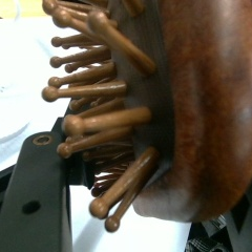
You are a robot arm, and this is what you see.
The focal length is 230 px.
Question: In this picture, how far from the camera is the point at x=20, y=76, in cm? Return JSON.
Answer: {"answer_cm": 33.6}

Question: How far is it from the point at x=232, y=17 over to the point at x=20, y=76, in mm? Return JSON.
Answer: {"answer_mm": 344}

